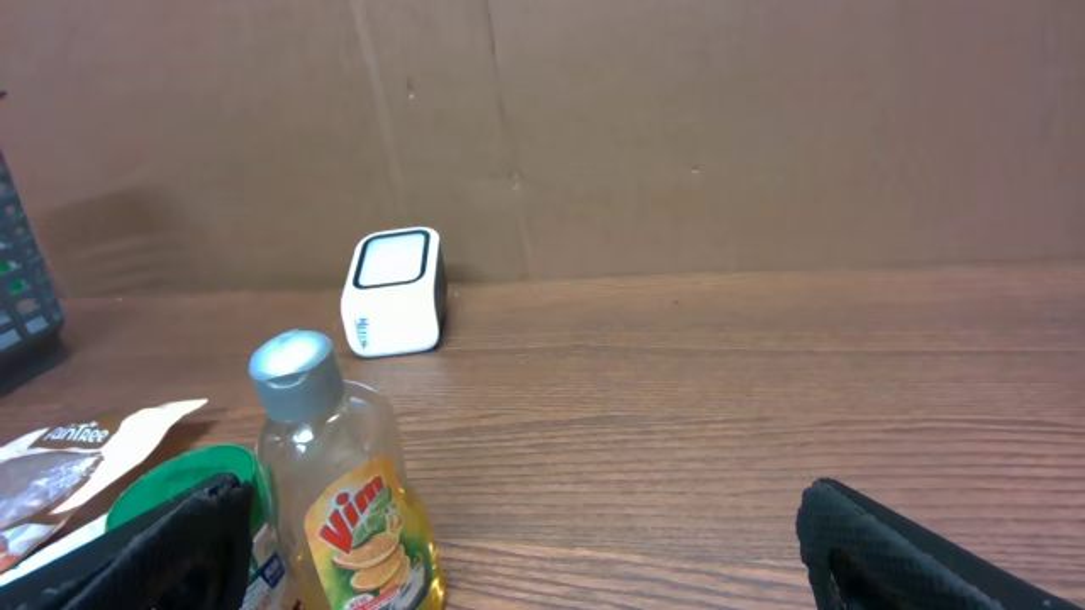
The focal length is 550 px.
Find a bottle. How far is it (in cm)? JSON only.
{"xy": [344, 510], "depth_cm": 22.6}
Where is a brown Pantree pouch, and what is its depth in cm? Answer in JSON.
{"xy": [61, 463], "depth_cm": 38.2}
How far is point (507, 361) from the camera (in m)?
0.494
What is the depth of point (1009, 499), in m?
0.299
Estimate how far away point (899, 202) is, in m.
0.540
